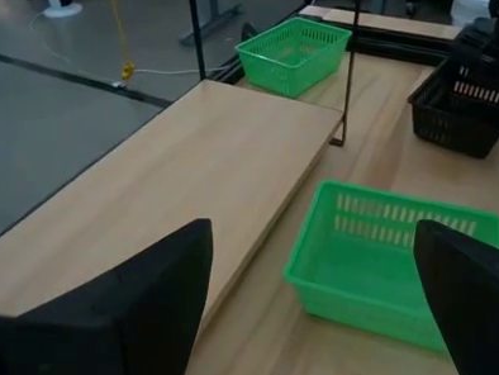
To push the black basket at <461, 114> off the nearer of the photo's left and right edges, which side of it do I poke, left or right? Left
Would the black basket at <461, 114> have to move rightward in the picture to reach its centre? No
